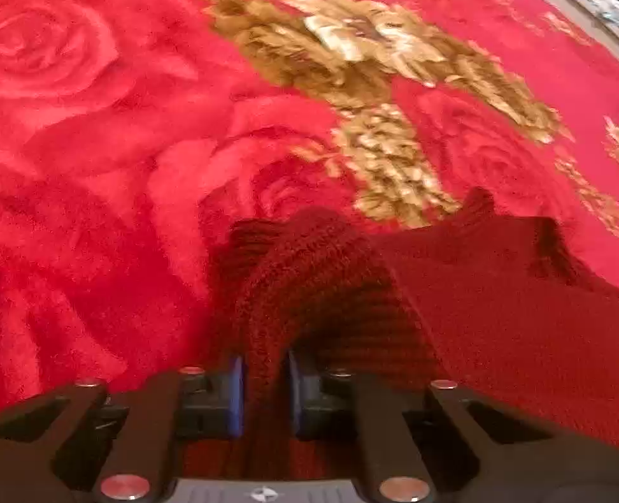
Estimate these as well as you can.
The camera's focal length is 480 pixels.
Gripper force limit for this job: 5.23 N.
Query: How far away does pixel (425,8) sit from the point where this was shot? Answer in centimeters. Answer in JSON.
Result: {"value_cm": 61}
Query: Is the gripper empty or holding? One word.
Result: Holding
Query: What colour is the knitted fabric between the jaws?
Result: Dark red
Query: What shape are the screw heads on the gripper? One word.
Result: Round
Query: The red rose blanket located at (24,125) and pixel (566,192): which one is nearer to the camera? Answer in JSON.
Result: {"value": "red rose blanket located at (24,125)"}
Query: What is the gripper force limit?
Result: 5.23 N
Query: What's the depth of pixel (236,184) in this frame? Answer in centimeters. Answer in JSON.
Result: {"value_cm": 27}
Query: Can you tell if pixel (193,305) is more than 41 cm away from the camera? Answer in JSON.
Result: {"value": false}
